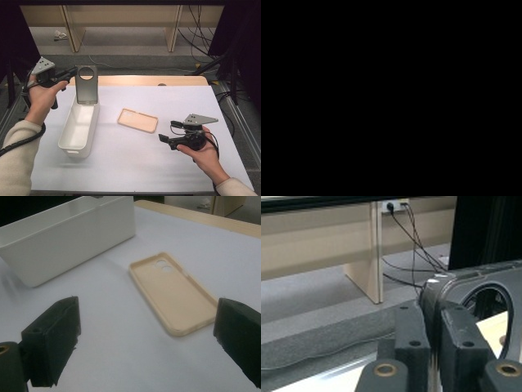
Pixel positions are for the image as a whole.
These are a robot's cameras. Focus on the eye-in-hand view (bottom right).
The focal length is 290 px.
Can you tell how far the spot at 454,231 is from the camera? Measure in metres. Approx. 1.512 metres.
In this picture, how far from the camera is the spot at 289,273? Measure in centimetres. Approx. 157.4 centimetres.
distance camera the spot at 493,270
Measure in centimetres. Approx. 13.6 centimetres.
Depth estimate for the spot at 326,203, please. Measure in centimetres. Approx. 104.6 centimetres.
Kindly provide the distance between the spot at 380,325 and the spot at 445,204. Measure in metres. Approx. 0.844 metres.
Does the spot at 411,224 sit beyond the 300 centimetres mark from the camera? No.
